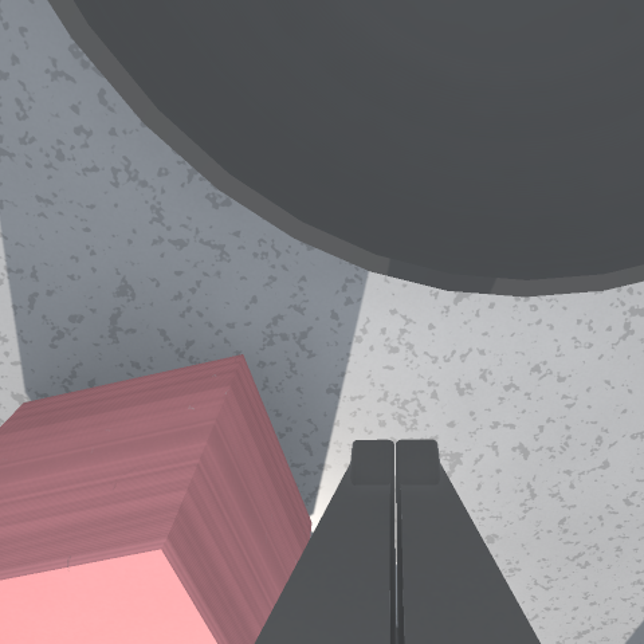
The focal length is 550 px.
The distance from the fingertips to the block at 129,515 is 45 millimeters.
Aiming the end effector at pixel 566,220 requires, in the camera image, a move up.
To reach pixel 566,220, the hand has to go right.
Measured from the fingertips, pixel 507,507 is 80 millimeters away.
